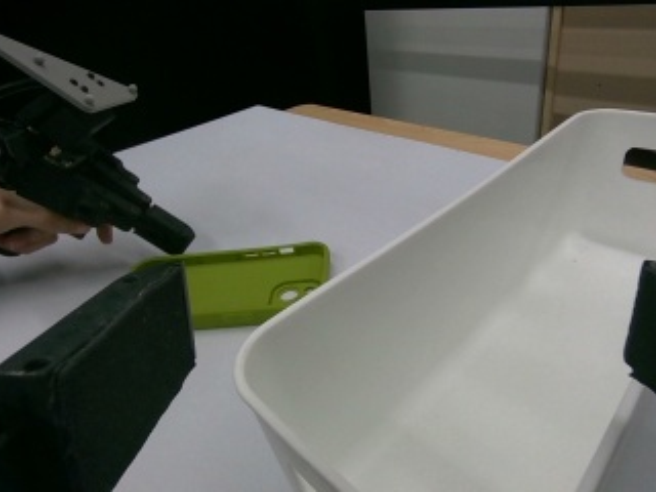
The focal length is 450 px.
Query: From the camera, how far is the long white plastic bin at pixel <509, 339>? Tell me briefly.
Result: That's 240 mm.
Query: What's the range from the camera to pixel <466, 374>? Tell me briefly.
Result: 226 mm or so.
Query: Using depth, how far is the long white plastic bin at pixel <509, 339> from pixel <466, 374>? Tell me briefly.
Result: approx 36 mm
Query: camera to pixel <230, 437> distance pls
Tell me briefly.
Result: Its depth is about 222 mm.
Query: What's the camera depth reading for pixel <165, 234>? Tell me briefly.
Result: Estimated at 353 mm.
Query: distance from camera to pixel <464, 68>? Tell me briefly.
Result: Close to 1497 mm.
